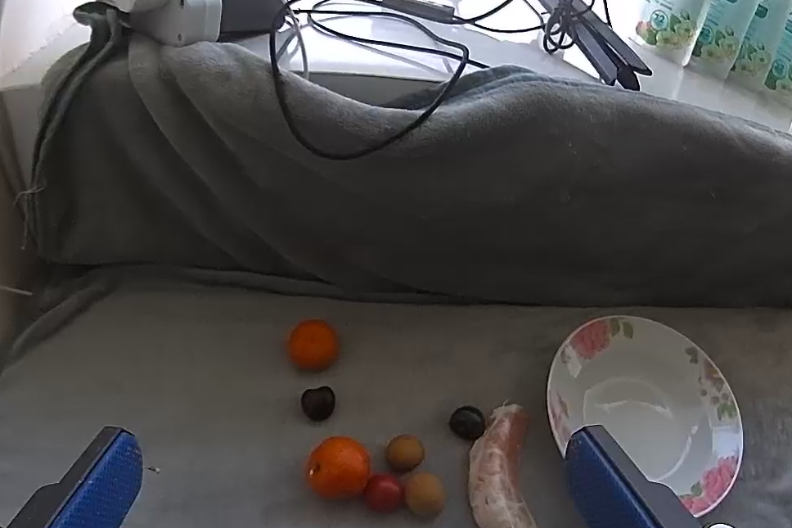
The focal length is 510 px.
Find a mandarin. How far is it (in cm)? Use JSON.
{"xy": [338, 467], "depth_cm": 29.2}
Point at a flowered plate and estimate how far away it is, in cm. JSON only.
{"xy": [725, 394], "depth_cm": 33.3}
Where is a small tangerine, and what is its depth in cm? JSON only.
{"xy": [313, 344], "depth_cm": 36.3}
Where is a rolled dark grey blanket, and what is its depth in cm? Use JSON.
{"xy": [488, 198], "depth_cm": 33.2}
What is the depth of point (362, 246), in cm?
38.9
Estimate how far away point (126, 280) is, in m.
0.42
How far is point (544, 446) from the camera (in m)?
0.34
